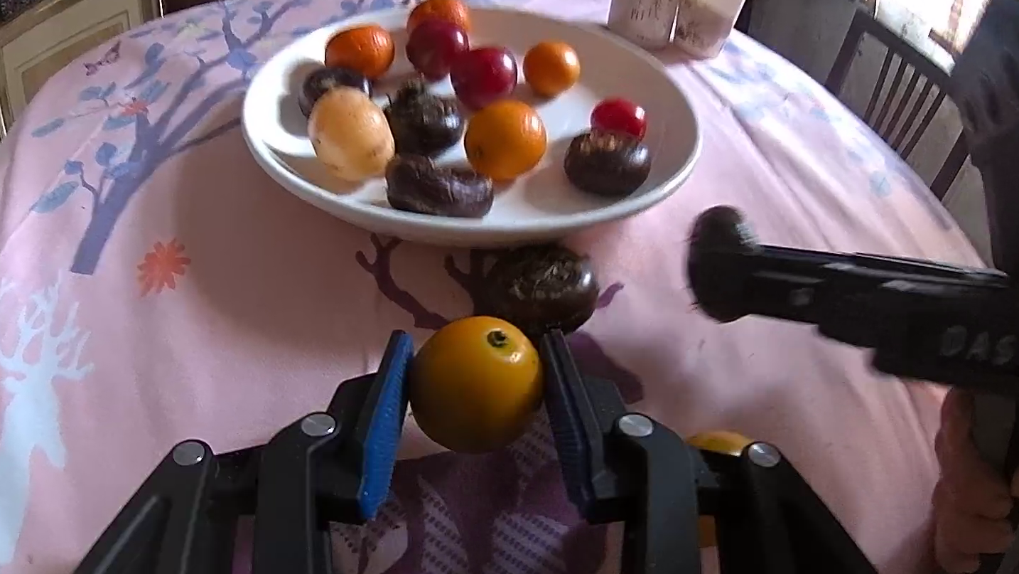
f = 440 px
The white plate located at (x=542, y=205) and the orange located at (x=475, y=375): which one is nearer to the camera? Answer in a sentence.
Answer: Comparing how far the white plate located at (x=542, y=205) and the orange located at (x=475, y=375) are from the camera, the nearer is the orange.
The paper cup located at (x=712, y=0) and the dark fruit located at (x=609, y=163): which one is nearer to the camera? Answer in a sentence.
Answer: Comparing how far the paper cup located at (x=712, y=0) and the dark fruit located at (x=609, y=163) are from the camera, the nearer is the dark fruit.
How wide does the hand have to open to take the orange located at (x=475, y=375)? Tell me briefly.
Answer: In reality, the orange located at (x=475, y=375) is 3.4 centimeters wide.
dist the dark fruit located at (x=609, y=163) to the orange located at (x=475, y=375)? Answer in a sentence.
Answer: Measured in 3D, the distance from the dark fruit located at (x=609, y=163) to the orange located at (x=475, y=375) is 12.8 centimeters.
